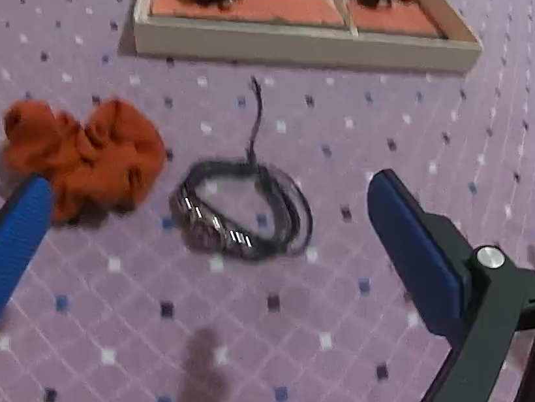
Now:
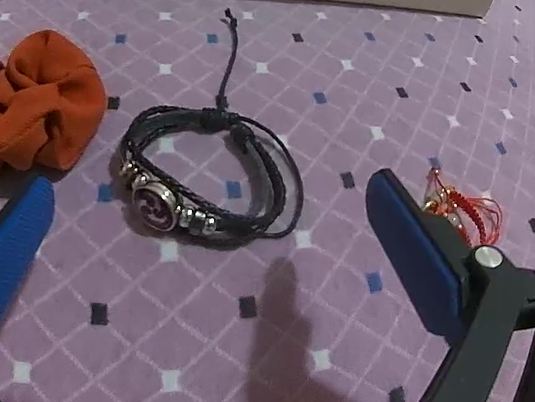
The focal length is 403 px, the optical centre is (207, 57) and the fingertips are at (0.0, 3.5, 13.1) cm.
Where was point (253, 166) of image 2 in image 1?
[276, 203]
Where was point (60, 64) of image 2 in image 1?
[129, 126]
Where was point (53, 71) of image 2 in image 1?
[123, 132]
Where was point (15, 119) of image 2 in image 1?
[105, 172]
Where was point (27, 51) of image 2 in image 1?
[103, 116]
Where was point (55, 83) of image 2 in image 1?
[130, 143]
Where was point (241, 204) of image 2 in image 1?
[268, 230]
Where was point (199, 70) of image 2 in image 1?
[233, 129]
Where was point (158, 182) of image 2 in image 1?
[210, 215]
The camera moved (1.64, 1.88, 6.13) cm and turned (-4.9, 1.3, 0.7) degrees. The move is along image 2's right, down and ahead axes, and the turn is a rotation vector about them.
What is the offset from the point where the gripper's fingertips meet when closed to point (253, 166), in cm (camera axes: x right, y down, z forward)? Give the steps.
Match in image 1: (276, 203)
Lens distortion: too large to triangulate
Depth ≈ 17.4 cm
Right of the camera ≈ 2.0 cm
Down from the camera ≈ 4.9 cm
From the fingertips = (right, down, depth) - fingertips = (2.0, 4.9, 17.4) - (0.0, 3.5, 13.1) = (2.0, 1.4, 4.3) cm
Between the fingers? no
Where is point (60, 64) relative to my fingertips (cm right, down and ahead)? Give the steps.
Match in image 1: (129, 126)
Lens distortion: too large to triangulate
Depth ≈ 17.5 cm
Right of the camera ≈ -6.7 cm
Down from the camera ≈ 0.3 cm
From the fingertips = (right, down, depth) - fingertips = (-6.7, 0.3, 17.5) - (0.0, 3.5, 13.1) = (-6.7, -3.2, 4.4) cm
Between the fingers? no
